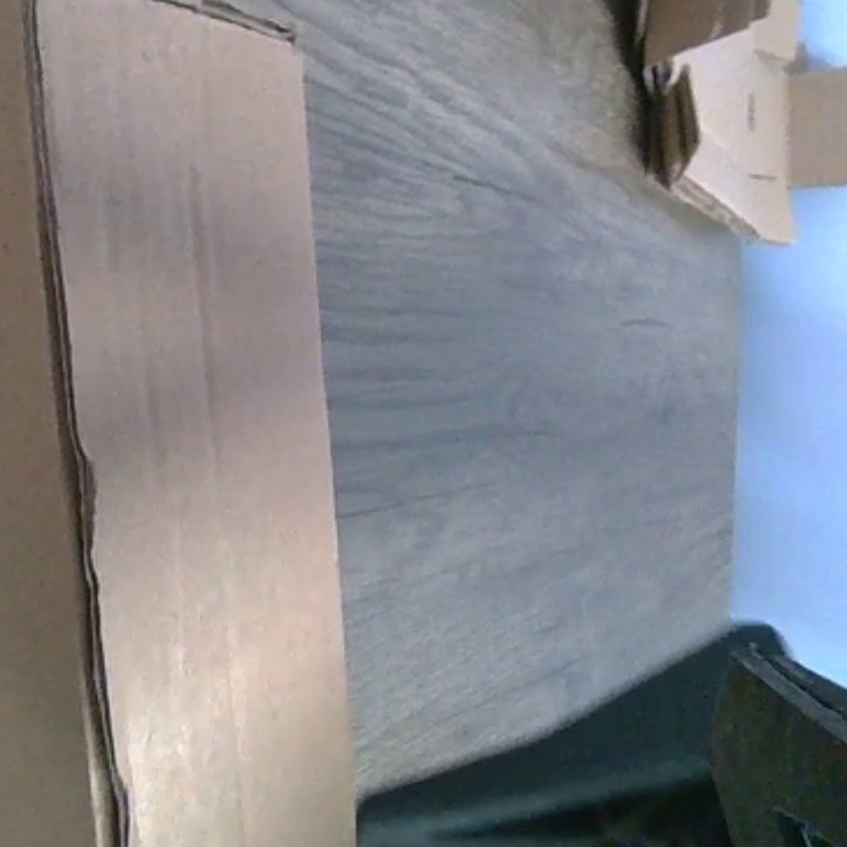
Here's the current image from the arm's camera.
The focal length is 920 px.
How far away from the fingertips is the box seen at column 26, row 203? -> Something like 2.5 in.
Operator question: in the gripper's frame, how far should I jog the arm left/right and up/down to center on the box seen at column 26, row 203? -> You'd move 1.2 in left and 1.8 in up.
